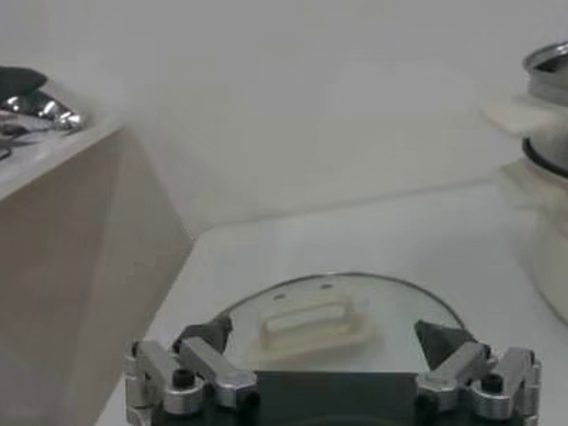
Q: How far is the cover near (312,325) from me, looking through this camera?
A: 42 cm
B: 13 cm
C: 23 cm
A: A: 42 cm
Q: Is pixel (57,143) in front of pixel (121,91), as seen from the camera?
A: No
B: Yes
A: B: Yes
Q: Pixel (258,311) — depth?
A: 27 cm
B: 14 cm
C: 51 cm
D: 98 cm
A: C: 51 cm
